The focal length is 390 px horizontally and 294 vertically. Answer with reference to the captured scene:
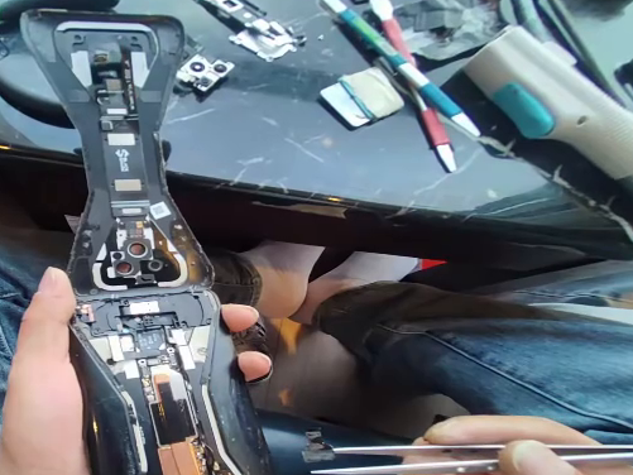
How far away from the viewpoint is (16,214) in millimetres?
271

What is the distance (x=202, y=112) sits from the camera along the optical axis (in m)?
0.25

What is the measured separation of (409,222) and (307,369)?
2.116 ft

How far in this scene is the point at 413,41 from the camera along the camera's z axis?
1.062ft

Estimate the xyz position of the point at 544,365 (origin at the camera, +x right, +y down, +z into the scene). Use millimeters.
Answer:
(148, 119, 320)

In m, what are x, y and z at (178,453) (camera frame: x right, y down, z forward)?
(-0.049, 0.114, 0.133)

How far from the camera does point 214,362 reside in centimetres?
16.6

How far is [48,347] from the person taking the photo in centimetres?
12.9

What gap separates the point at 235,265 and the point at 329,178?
21.7 cm

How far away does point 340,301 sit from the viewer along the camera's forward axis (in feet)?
1.56

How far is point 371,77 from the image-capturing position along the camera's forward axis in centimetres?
29.7

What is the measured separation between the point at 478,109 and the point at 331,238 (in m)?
0.22

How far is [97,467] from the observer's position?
11.5 cm

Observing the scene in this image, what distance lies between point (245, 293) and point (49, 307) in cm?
31.4

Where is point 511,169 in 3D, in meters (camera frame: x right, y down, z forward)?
(0.105, -0.046, 0.312)

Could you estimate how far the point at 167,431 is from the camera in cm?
13.6

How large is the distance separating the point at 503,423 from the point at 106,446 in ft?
0.51
